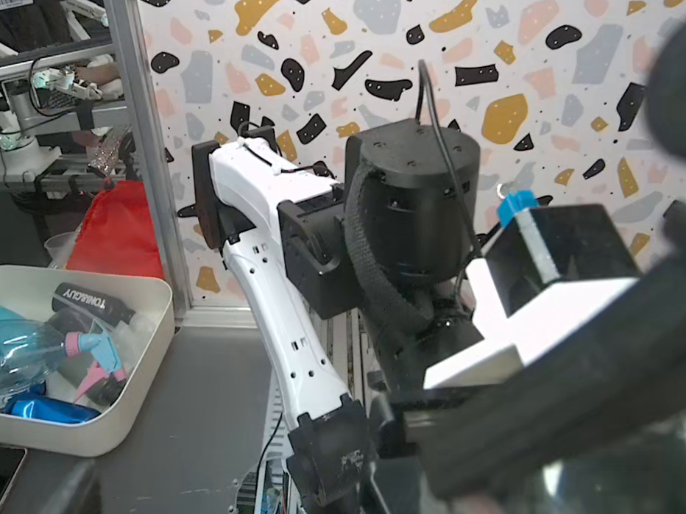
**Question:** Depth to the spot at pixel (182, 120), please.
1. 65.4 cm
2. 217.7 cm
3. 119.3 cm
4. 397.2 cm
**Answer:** 1.

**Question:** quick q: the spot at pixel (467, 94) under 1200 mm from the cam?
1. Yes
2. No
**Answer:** 1.

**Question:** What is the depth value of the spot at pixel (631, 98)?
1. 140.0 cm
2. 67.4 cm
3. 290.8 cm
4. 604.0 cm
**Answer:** 2.

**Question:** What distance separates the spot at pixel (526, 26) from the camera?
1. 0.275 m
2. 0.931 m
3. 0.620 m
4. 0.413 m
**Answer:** 3.

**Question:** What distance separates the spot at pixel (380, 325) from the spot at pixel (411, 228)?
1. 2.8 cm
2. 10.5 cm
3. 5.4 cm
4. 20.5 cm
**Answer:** 3.

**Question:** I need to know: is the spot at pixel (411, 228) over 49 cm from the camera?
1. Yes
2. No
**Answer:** 2.

